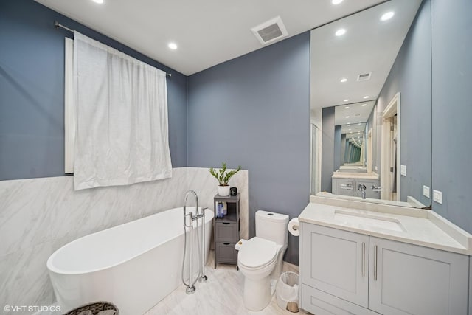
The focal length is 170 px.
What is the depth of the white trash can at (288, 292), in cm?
158.7
